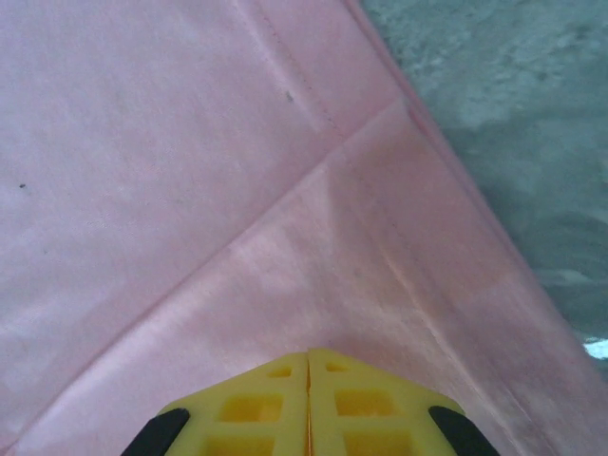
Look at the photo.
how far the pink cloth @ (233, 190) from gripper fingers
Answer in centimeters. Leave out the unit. 5.4
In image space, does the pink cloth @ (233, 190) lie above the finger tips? yes
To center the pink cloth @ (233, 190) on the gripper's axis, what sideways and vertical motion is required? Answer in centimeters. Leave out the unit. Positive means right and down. -2.2, -3.6
